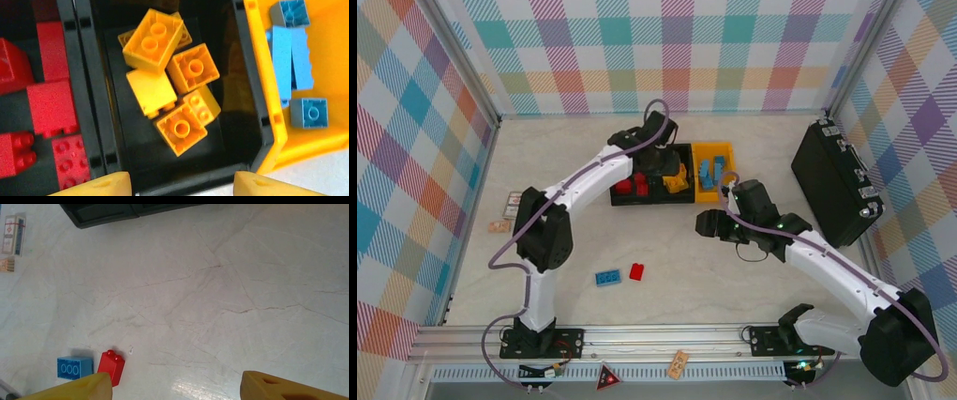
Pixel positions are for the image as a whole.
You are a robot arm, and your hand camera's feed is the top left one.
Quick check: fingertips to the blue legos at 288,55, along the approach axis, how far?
It's 12.9 cm.
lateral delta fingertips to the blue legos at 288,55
9.6 cm right to line up with the blue legos at 288,55.
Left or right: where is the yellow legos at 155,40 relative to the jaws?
I'd say left.
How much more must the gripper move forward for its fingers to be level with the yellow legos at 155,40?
The yellow legos at 155,40 is 11.7 cm ahead.
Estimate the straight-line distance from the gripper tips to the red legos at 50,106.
14.1 cm in a straight line.
